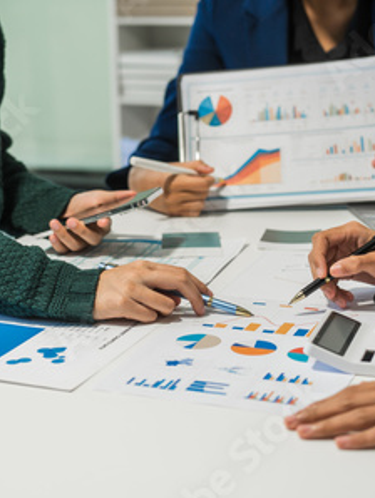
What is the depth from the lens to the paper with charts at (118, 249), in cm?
140.1
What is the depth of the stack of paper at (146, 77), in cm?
327.1
